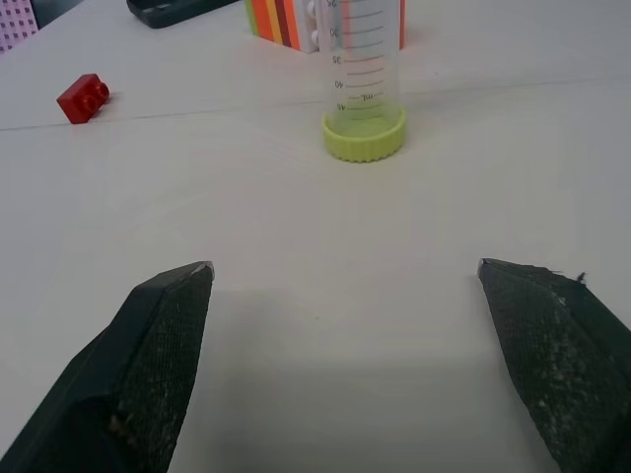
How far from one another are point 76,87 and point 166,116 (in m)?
0.064

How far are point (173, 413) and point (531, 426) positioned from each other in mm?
76

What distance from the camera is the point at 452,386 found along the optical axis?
0.093 metres

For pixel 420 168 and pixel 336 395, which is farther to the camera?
pixel 420 168

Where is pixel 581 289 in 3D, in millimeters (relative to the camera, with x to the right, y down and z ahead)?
(50, 10, 72)

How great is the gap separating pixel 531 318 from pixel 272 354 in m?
0.062

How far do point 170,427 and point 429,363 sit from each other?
0.203 feet

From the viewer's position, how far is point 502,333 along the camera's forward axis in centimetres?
8.7

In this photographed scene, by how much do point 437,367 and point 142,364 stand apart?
0.069 meters

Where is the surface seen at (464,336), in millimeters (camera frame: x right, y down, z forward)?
(39, 26, 101)

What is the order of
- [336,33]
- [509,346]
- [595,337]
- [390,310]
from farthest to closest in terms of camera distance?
[336,33], [390,310], [509,346], [595,337]

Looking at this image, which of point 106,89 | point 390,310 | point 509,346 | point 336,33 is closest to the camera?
point 509,346

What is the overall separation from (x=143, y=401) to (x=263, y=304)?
2.17 inches

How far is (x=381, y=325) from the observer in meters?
0.107

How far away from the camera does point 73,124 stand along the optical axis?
0.239 m

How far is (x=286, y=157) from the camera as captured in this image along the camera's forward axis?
0.594 ft

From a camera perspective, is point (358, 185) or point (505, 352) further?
point (358, 185)

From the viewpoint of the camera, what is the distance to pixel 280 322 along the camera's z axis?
0.111 m

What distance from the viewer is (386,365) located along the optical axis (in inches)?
3.91

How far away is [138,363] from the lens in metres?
0.061

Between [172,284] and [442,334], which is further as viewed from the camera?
[442,334]

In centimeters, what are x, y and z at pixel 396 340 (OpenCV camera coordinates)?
(2.2, 2.8, 10.4)

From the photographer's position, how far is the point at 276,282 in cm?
12.2
